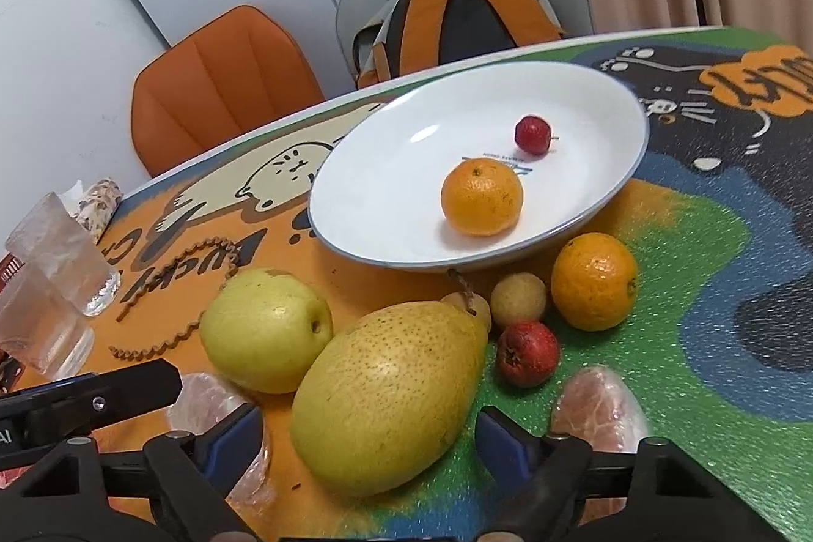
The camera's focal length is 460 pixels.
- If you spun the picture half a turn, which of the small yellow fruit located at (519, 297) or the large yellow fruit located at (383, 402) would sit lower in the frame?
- The small yellow fruit.
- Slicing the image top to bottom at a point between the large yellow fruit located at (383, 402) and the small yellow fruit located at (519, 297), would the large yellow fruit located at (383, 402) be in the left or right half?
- Left.
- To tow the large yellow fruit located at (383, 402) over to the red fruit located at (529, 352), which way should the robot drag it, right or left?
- Right.
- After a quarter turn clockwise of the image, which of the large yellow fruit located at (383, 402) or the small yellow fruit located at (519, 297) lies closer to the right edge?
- The small yellow fruit.
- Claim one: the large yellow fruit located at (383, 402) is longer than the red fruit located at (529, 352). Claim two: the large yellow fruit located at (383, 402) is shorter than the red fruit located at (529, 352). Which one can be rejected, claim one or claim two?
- Claim two.
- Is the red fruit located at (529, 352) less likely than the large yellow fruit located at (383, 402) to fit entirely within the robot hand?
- No.
